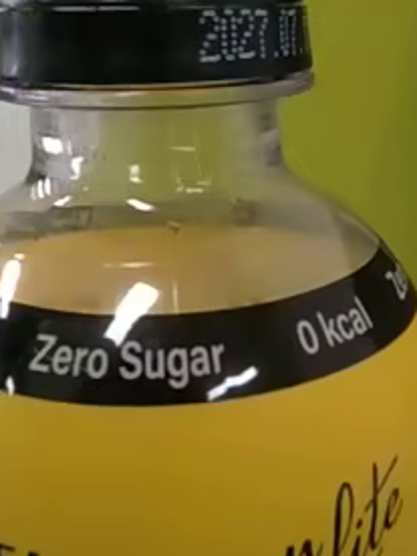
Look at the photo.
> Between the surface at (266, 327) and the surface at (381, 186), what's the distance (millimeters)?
roughly 171 mm
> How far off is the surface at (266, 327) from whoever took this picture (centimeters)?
roughly 6.8 cm
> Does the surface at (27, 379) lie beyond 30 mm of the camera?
yes
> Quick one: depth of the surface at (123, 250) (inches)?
roughly 2.8 in
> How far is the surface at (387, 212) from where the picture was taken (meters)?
roughly 0.235 m
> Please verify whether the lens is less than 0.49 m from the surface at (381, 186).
yes
